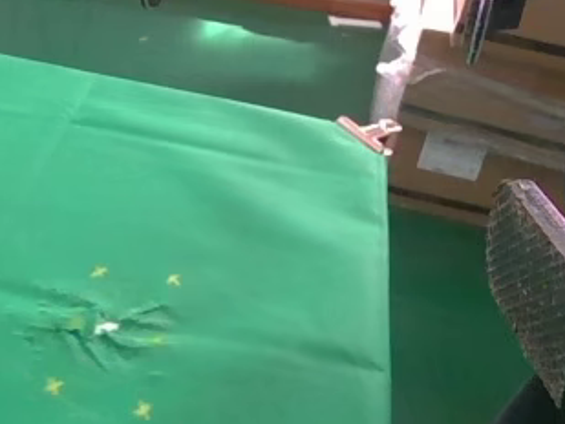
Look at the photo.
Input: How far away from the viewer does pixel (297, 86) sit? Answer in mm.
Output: 2414 mm
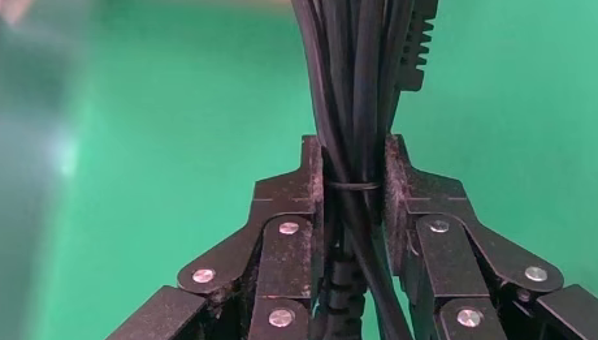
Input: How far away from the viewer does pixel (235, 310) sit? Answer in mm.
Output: 109 mm
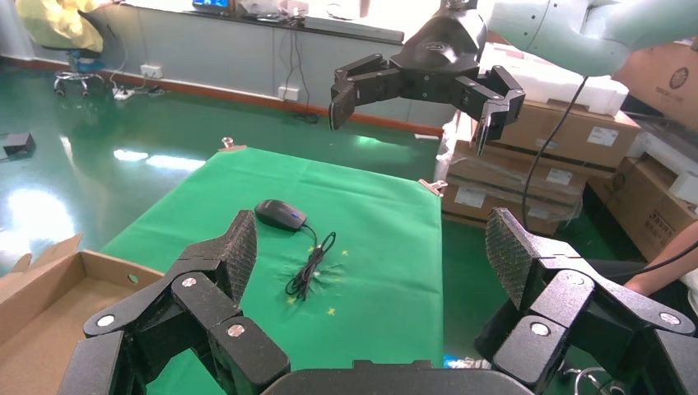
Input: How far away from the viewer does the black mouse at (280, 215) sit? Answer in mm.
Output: 679 mm
